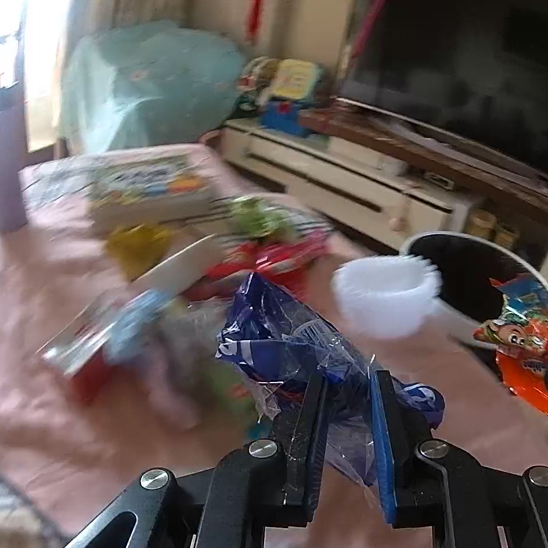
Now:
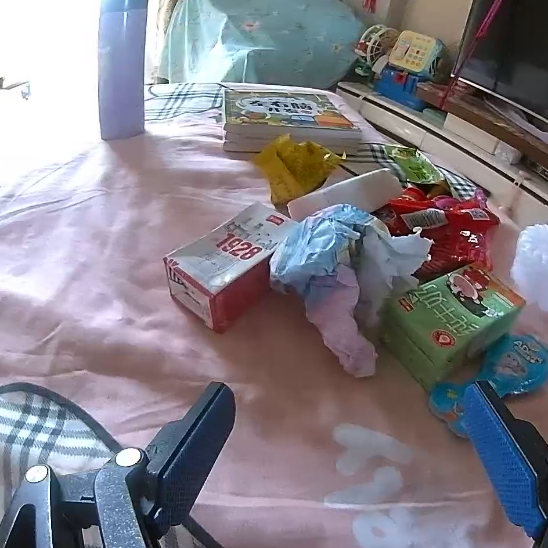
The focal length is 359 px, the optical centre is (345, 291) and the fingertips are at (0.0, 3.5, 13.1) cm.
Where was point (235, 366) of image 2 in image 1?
[98, 430]
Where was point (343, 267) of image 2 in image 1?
[149, 347]
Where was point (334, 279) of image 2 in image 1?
[144, 357]
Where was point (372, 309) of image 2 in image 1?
[183, 373]
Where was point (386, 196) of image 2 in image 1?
[206, 265]
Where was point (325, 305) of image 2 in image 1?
[146, 377]
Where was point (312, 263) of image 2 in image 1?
[124, 349]
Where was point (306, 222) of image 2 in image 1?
[121, 312]
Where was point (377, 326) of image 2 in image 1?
[192, 386]
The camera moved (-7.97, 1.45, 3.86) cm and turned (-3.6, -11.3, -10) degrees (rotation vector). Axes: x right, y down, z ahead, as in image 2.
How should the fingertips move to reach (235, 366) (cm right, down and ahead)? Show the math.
Same point in image 1: (98, 430)
Lens distortion: too large to triangulate
Depth ≈ 18.0 cm
Right of the camera ≈ -5.8 cm
Down from the camera ≈ 4.0 cm
From the fingertips = (right, down, depth) - fingertips = (-5.8, 4.0, 18.0) - (0.0, 3.5, 13.1) = (-5.8, 0.5, 4.9) cm
Between the fingers? no
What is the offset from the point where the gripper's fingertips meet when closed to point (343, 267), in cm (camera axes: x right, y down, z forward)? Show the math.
Same point in image 1: (149, 347)
Lens distortion: too large to triangulate
Depth ≈ 17.5 cm
Right of the camera = (x - centre x) · depth / focal length = (343 - 345) · 17.5 / 359 = -0.1 cm
Down from the camera = (y - centre y) · depth / focal length = (267 - 291) · 17.5 / 359 = -1.2 cm
From the fingertips = (right, down, depth) - fingertips = (-0.1, -1.2, 17.5) - (0.0, 3.5, 13.1) = (-0.1, -4.7, 4.4) cm
Between the fingers? no
